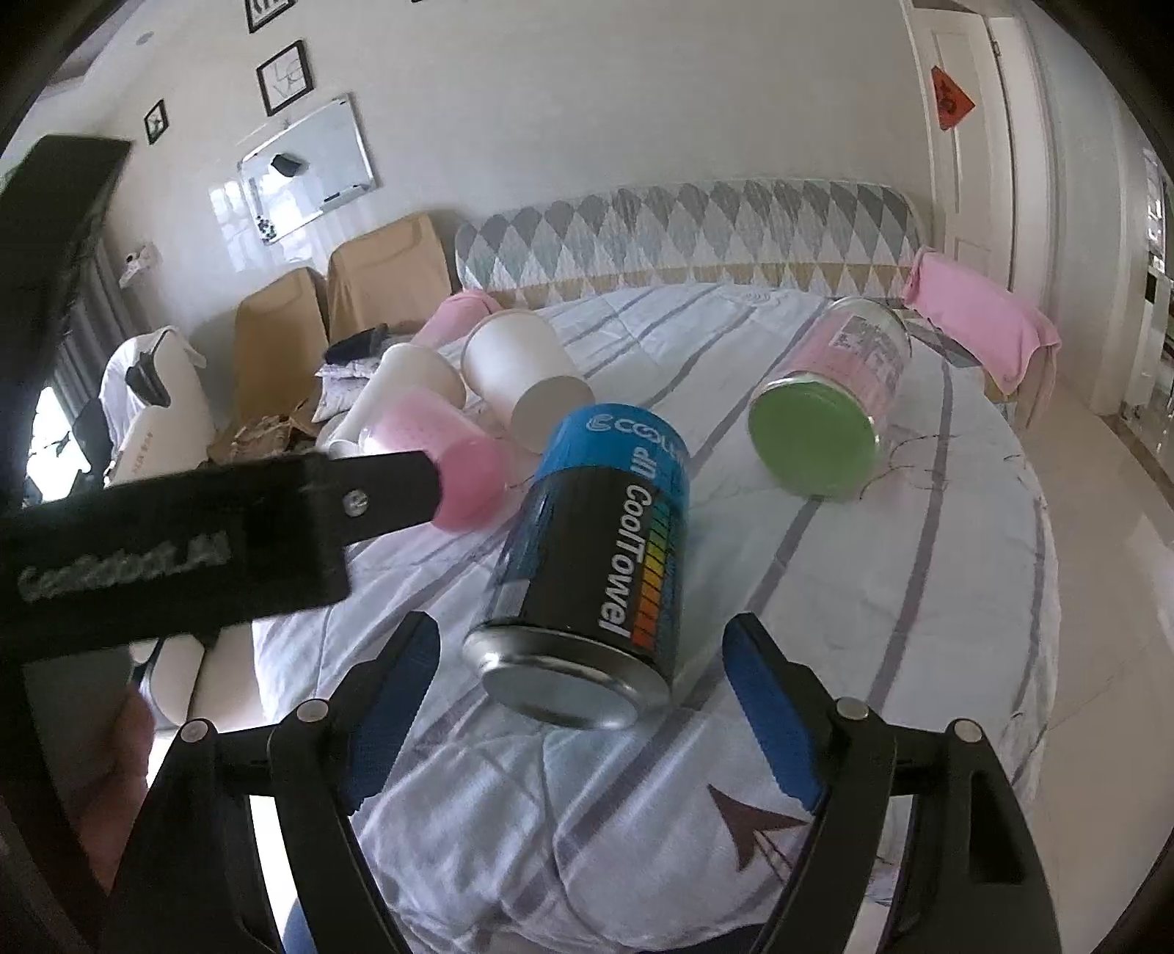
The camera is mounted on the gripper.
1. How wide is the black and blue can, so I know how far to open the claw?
roughly 57mm
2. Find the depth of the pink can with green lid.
roughly 171mm
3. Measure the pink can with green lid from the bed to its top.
roughly 61mm
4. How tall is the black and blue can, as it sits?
roughly 56mm
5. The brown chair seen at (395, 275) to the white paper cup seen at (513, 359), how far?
roughly 1393mm
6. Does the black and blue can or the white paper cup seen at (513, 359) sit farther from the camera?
the white paper cup
